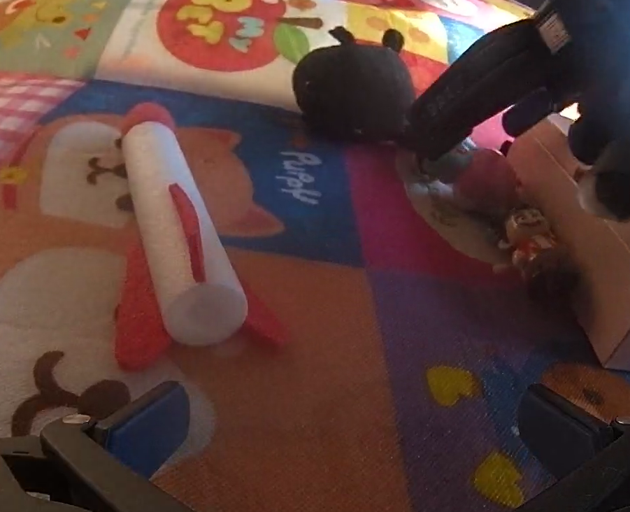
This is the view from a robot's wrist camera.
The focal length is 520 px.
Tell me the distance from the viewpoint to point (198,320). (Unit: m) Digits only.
0.173

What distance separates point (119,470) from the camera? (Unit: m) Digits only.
0.078

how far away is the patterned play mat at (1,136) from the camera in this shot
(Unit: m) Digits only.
0.262

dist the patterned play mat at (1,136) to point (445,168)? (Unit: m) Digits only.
0.274

